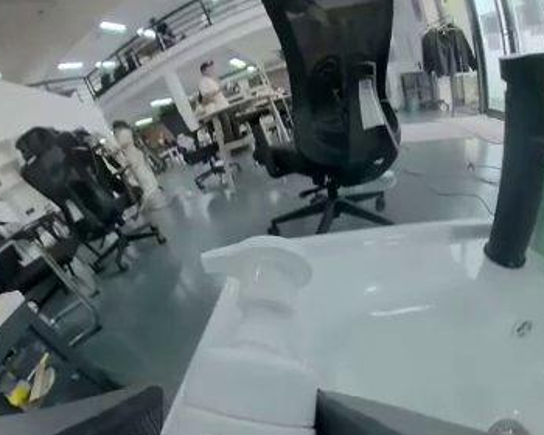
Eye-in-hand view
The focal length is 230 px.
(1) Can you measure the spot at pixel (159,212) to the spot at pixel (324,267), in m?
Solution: 2.90 meters
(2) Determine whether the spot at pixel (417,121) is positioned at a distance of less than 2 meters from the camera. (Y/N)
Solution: N
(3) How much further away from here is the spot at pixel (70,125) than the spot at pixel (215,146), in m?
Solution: 0.68 meters
